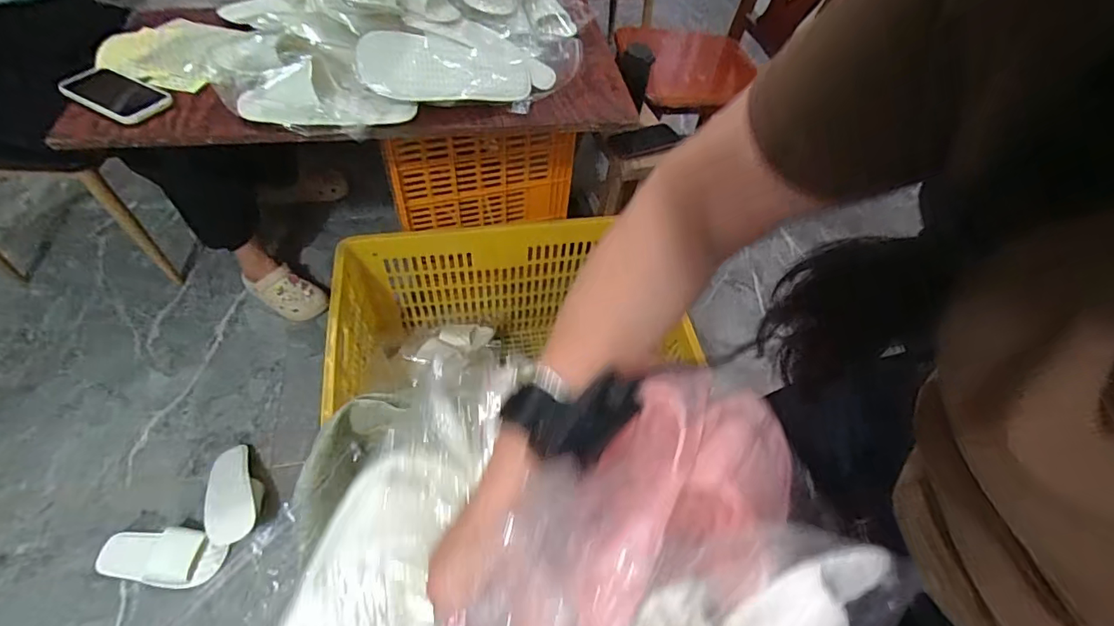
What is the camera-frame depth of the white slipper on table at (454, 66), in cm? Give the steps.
Opposite edges: (354, 59), (531, 84)
True size across the view ~ 30.3 cm
Size in pixels = sqrt((531 - 354)**2 + (84 - 59)**2) = 179 px
Focal length ~ 500 px
Depth = focal length * true size / size in pixels = 500 * 30.3 / 179 = 84.6 cm
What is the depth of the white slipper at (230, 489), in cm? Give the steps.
Opposite edges: (242, 444), (227, 546)
True size across the view ~ 22.0 cm
Size in pixels = sqrt((242 - 227)**2 + (546 - 444)**2) = 103 px
Depth = focal length * true size / size in pixels = 500 * 22.0 / 103 = 106.8 cm
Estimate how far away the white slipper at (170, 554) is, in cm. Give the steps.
Opposite edges: (102, 546), (221, 567)
True size across the view ~ 24.0 cm
Size in pixels = sqrt((221 - 102)**2 + (567 - 546)**2) = 121 px
Depth = focal length * true size / size in pixels = 500 * 24.0 / 121 = 99.2 cm
